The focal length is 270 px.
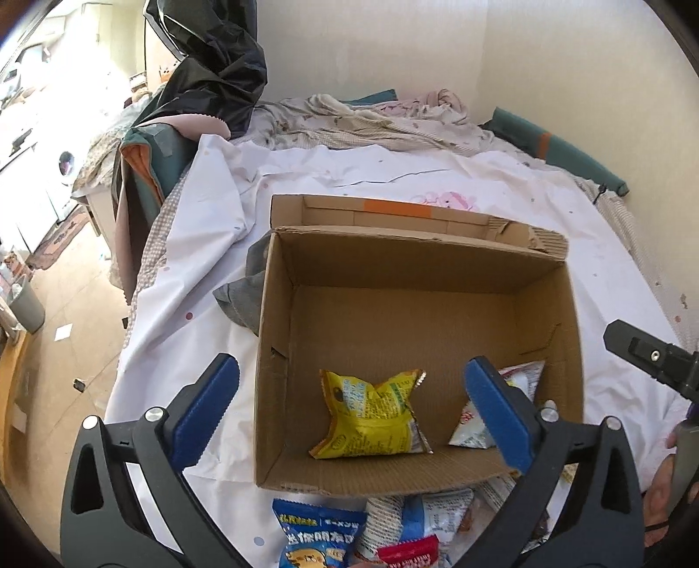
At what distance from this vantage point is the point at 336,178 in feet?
1.983

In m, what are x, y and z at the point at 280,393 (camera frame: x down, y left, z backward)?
(0.096, 0.060, -0.210)

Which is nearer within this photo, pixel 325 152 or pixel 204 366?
pixel 204 366

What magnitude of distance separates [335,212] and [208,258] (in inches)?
7.59

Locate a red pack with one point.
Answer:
(411, 551)

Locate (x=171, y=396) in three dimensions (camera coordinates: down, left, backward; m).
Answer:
(0.129, 0.198, -0.228)

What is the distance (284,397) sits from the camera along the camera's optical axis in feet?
0.753

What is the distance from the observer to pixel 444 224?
37.8cm

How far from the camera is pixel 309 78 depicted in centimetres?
122.2

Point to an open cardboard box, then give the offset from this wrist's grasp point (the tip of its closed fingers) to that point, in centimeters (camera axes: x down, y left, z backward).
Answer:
[437,271], offset (-4.3, -8.3, -11.9)

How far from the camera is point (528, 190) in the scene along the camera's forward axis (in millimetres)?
626

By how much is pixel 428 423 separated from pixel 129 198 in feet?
1.890

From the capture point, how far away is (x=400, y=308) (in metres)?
0.286

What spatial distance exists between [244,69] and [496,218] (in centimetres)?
81.4

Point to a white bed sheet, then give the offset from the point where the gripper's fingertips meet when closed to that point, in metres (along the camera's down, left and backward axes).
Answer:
(568,227), offset (-0.175, -0.583, -0.406)

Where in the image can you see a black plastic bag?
[210,66]

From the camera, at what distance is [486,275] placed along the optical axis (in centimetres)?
25.5

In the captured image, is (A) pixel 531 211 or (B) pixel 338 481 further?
(A) pixel 531 211

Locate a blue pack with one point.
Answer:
(319, 538)

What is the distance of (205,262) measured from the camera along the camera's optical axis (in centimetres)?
33.6

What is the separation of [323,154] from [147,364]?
668mm

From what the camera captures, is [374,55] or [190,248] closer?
[190,248]

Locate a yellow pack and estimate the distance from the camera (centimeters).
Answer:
(371, 420), 19.6 centimeters
